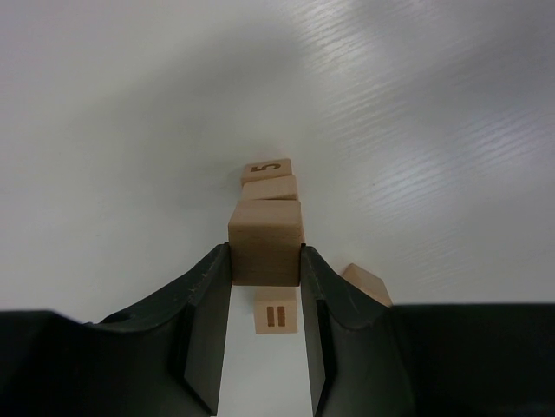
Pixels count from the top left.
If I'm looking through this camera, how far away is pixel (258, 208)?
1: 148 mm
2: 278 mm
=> 1
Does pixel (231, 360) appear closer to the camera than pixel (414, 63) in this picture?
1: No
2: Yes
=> 1
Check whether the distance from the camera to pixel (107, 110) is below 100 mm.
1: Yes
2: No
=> 2
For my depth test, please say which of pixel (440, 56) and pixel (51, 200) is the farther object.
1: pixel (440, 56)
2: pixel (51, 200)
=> 2
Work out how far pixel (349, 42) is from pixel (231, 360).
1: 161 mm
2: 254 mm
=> 2
